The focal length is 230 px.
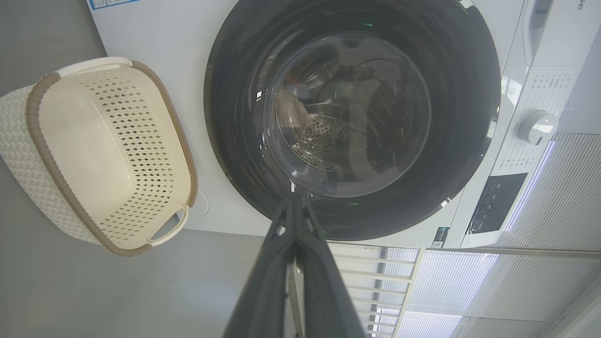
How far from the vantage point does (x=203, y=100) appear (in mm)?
412

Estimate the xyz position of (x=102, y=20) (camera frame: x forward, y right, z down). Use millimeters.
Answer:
(369, -332, -245)

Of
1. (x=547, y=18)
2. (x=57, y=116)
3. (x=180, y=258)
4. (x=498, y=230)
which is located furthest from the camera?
(x=180, y=258)

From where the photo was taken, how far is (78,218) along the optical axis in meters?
0.280

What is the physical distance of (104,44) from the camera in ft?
1.284

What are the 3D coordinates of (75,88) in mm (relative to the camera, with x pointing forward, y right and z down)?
(359, -365, -126)

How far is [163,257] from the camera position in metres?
0.563

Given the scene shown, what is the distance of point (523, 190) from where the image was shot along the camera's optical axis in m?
0.389

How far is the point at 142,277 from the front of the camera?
0.499 metres

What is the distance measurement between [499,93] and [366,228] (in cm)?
28.9

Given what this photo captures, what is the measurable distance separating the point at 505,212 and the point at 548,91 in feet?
0.747

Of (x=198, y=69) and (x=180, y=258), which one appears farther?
(x=180, y=258)

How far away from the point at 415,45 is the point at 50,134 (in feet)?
1.839

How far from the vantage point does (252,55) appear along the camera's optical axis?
33.7cm

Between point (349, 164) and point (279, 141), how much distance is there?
144 millimetres

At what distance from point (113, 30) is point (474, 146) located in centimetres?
60.2

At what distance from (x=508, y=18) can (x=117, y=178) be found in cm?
68.9

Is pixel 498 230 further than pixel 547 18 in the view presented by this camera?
Yes

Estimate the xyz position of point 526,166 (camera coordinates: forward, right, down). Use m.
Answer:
(0.362, 0.372, 0.002)

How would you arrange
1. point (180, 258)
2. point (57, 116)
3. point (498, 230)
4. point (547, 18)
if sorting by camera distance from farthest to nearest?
point (180, 258)
point (498, 230)
point (57, 116)
point (547, 18)

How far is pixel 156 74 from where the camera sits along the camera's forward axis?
1.241 ft

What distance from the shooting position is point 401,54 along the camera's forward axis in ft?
1.108

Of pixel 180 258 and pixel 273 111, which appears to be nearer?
pixel 273 111
